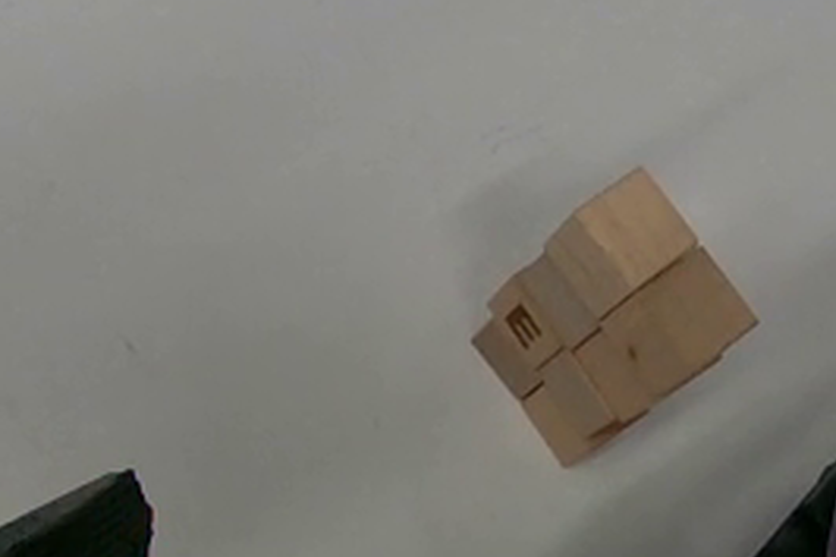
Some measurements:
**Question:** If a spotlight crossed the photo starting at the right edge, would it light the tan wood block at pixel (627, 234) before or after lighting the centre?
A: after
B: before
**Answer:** B

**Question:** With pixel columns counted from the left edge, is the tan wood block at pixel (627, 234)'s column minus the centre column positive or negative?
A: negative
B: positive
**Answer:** B

